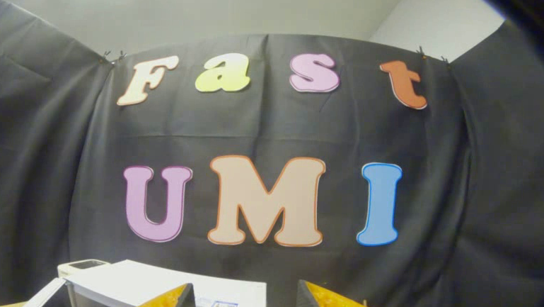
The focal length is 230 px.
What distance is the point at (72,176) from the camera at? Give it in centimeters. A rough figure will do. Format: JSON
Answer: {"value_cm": 71}
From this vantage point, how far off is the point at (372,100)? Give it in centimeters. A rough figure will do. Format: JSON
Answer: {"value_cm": 81}
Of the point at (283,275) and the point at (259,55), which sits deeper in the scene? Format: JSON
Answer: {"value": "point at (259,55)"}
